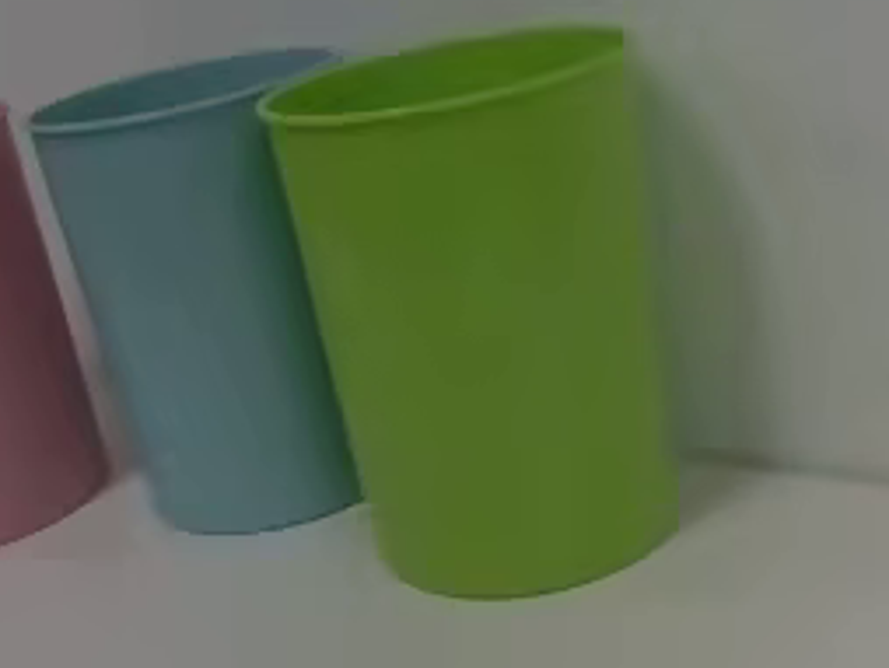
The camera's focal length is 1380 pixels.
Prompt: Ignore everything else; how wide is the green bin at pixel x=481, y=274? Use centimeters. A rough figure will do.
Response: 14 cm

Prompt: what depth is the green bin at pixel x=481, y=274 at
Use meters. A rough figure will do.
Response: 0.52 m

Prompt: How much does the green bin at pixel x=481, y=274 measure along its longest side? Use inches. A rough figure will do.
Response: 10 in

